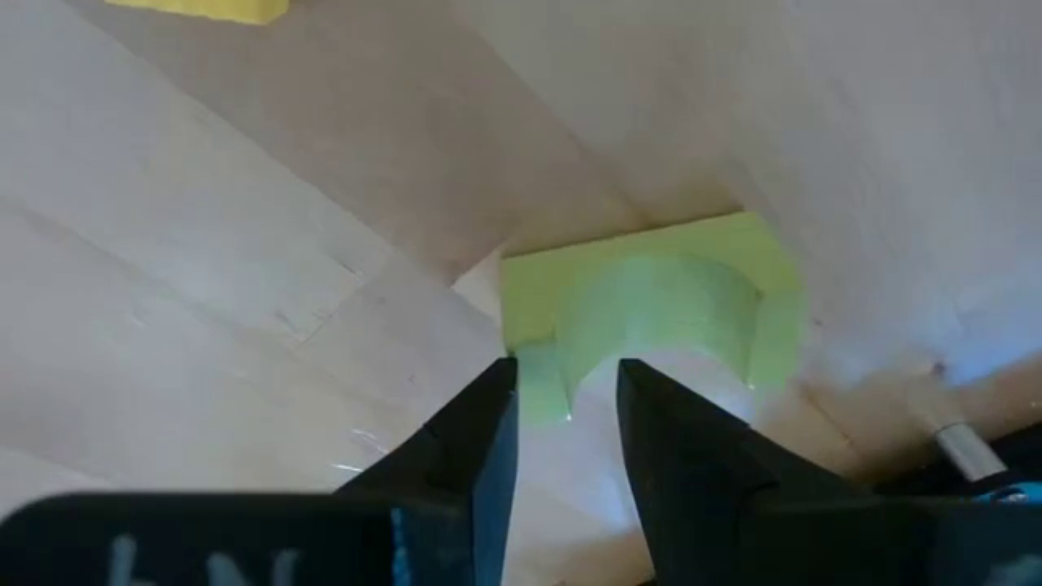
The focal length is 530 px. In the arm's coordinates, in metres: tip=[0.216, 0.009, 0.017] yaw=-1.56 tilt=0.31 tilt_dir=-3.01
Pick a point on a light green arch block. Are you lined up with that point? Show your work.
Light green arch block: pixel (653, 318)
Where the gripper would land: (571, 371)
Gap right in the picture ~ 0.023 m
Gap up in the picture ~ -0.003 m
Picture right, in the arm's axes = (cos(yaw), sin(yaw)) = (cos(-1.56), sin(-1.56)) = (0.011, -1.000)
Picture up, in the arm's axes = (-sin(yaw), cos(yaw)) = (1.000, 0.011)
Move = gap right * picture right + gap up * picture up = 0.023 * (0.011, -1.000) + (-0.003) * (1.000, 0.011) = (-0.003, -0.023) m
Target = tip + move = (0.216, 0.009) + (-0.003, -0.023) = (0.213, -0.014) m
Length of the move = sqrt((-0.003)**2 + (-0.023)**2) = 0.023 m
Lined up (within 0.02 m)? 0.023 >= 0.02, so no
